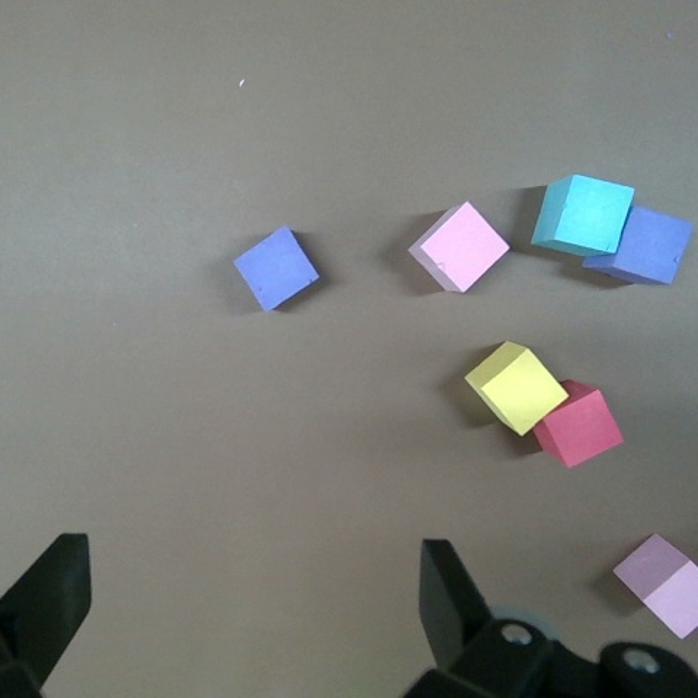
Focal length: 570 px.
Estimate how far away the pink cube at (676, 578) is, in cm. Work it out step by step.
Actual size ≈ 6.2 cm
Opposite edges: (649, 606), (693, 562)
Apparent size = √((693 - 649)² + (606 - 562)²) = 62 px
Distance from the camera = focal length · actual size / apparent size = 570 · 6.2 / 62 = 57.0 cm
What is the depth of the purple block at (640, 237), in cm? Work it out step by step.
Actual size ≈ 6.6 cm
Opposite edges: (627, 279), (649, 210)
Apparent size = √((649 - 627)² + (279 - 210)²) = 72 px
Distance from the camera = focal length · actual size / apparent size = 570 · 6.6 / 72 = 52.2 cm
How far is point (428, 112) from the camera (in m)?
0.57
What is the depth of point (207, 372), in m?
0.61
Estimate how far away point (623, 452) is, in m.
0.61
